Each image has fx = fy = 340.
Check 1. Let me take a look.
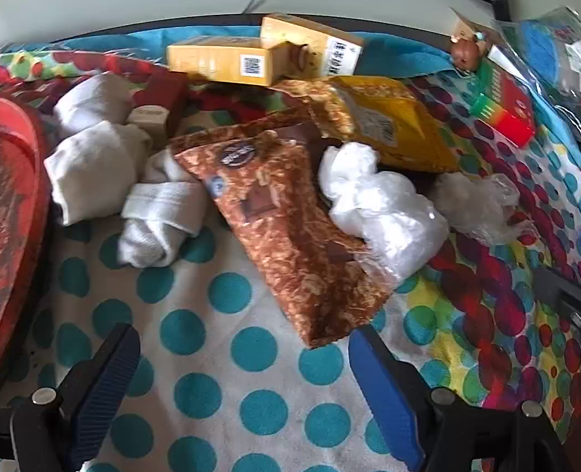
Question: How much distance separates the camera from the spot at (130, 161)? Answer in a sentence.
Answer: The depth is 17.2 cm.

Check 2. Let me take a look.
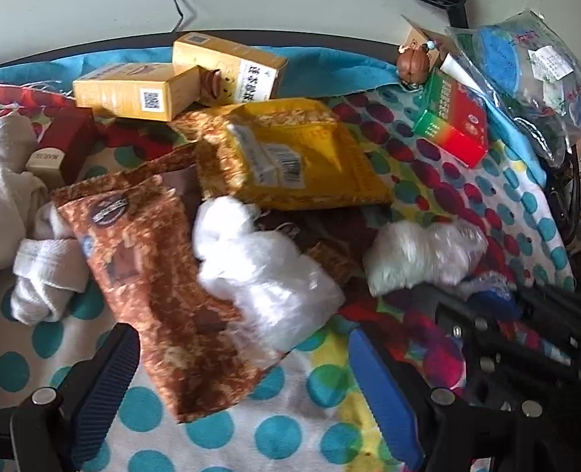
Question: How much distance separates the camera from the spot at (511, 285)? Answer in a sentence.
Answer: I'd say 16.8 cm.

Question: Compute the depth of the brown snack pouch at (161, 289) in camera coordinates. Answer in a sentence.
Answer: The depth is 13.1 cm.

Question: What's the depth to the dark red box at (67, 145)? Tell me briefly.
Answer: Estimated at 18.1 cm.

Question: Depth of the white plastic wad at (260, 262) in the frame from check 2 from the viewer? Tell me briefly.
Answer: 12.1 cm.

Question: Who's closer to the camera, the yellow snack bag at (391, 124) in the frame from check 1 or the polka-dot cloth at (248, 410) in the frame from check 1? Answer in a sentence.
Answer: The closer one is the polka-dot cloth.

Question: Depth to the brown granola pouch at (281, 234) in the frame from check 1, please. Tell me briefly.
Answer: Close to 14.9 cm.

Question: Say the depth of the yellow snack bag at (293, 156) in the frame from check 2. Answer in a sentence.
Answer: I'd say 18.8 cm.

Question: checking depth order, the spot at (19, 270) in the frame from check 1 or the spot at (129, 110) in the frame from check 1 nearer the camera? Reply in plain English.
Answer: Looks like the spot at (19, 270) in the frame from check 1.

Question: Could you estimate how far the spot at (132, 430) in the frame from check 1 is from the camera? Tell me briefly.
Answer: About 13.8 cm.

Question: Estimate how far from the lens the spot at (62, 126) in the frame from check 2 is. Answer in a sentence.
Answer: The camera is 18.8 cm from the spot at (62, 126) in the frame from check 2.

